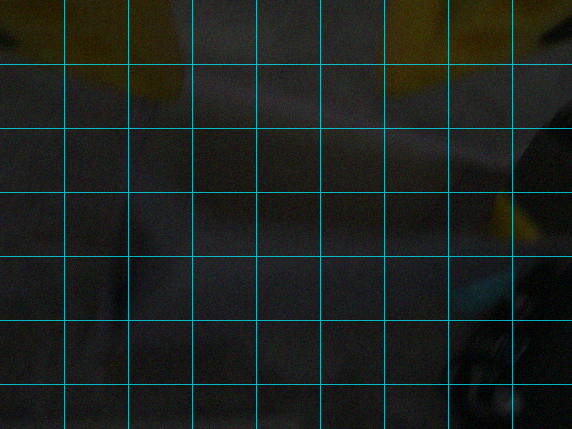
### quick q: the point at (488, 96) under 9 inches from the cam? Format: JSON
{"value": false}

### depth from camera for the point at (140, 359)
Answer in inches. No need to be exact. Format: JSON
{"value_in": 8}

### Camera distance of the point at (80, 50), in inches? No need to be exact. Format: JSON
{"value_in": 3}

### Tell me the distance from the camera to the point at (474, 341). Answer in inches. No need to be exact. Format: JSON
{"value_in": 13}

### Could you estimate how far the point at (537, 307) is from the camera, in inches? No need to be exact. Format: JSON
{"value_in": 13}

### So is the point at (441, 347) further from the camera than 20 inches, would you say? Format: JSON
{"value": false}

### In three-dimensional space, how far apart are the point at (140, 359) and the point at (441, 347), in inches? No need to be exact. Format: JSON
{"value_in": 10}

